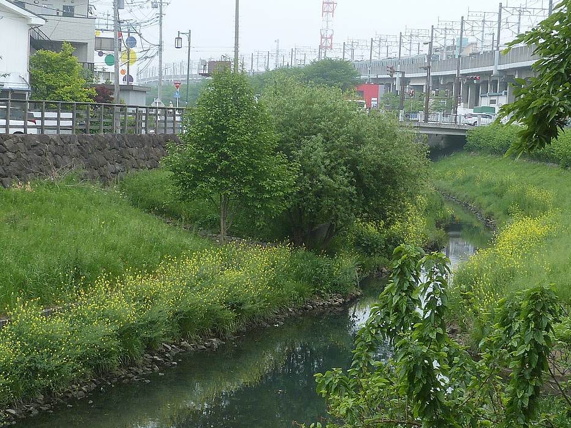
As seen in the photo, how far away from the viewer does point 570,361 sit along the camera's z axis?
13831 millimetres

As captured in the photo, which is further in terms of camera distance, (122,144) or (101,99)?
(101,99)

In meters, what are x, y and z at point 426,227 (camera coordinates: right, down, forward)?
(5.96, 0.56, 36.97)

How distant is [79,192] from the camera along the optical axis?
26824 mm

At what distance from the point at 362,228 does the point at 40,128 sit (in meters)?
11.5

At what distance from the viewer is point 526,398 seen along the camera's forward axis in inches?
276

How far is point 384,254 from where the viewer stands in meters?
31.5

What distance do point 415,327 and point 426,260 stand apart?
0.58 meters

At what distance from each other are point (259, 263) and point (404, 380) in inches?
713

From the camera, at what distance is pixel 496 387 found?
340 inches

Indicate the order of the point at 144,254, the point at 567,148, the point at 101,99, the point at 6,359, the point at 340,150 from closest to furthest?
the point at 6,359 → the point at 144,254 → the point at 340,150 → the point at 567,148 → the point at 101,99

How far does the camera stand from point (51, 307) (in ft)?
61.7

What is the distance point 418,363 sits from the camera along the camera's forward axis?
6.66 meters

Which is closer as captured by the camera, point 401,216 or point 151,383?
point 151,383

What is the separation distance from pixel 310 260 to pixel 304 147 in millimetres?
3597

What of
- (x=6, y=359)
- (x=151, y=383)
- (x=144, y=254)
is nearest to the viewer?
(x=6, y=359)

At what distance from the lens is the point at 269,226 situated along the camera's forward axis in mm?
29786

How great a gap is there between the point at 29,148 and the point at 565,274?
53.3ft

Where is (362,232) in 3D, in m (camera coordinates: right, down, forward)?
(2.74, 0.65, 31.08)

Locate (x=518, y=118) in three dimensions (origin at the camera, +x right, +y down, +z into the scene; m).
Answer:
(2.35, -0.96, 8.92)

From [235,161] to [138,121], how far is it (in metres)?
10.5

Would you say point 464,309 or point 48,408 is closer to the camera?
point 48,408

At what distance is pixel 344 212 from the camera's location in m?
27.6
